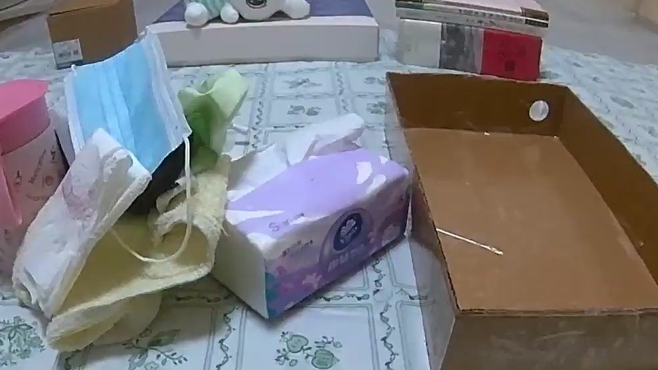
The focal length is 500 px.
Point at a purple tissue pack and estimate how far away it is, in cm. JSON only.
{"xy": [326, 214], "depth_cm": 29.5}
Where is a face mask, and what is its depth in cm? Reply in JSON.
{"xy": [123, 93], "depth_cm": 36.6}
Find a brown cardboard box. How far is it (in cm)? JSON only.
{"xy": [89, 28], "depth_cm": 72.4}
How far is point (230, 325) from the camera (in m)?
0.313
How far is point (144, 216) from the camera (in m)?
0.313
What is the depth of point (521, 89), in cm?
46.2
